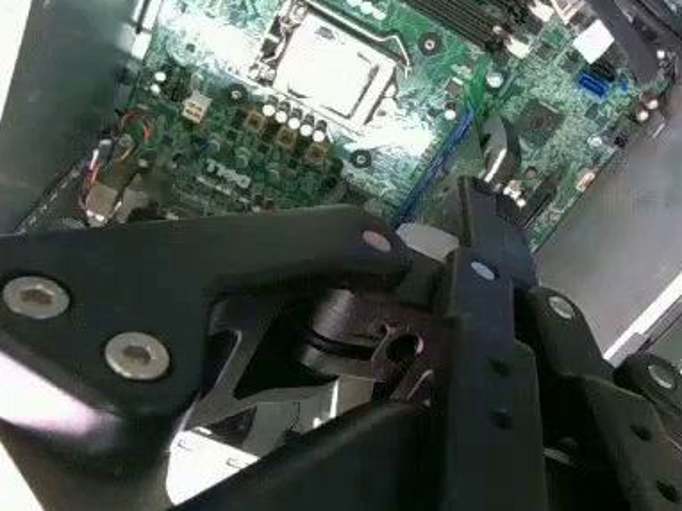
1. I'm trying to tell which is farther from the camera, the point at (x=556, y=75) or the point at (x=461, y=486).
the point at (x=556, y=75)
2. camera to the point at (x=388, y=188) distance pls
40.8 cm
3. The point at (x=613, y=283) or the point at (x=279, y=127), farther from camera?
the point at (x=279, y=127)
4. camera to the point at (x=632, y=329) distance pls
26.0 cm
5. For the log: distance between the point at (x=556, y=75) and the point at (x=279, y=127)?
15.1 cm
